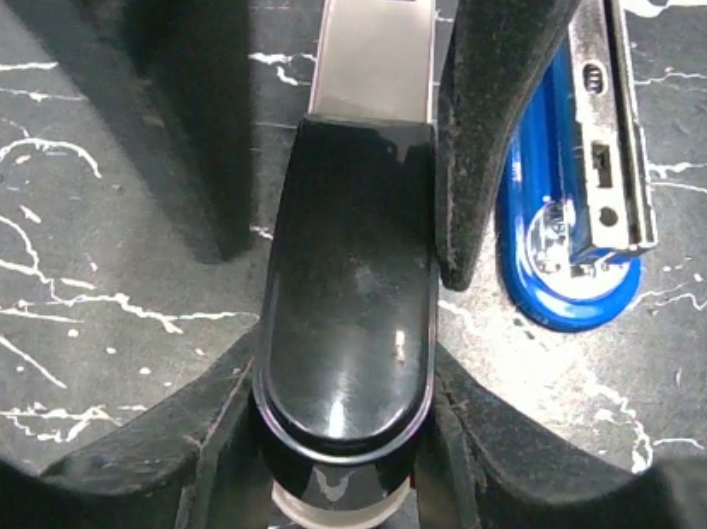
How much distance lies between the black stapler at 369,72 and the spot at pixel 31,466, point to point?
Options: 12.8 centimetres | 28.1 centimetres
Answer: 12.8 centimetres
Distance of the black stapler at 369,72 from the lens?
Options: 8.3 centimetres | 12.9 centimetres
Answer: 12.9 centimetres
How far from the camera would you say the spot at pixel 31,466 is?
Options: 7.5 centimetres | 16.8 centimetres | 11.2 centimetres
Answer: 16.8 centimetres
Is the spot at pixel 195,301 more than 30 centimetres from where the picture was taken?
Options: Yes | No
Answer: No
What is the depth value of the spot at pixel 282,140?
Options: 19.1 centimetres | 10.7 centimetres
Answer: 19.1 centimetres
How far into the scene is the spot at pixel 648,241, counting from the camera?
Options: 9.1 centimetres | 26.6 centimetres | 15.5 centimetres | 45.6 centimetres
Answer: 15.5 centimetres
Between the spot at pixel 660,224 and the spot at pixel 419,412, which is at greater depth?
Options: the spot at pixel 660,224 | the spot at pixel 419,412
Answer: the spot at pixel 660,224
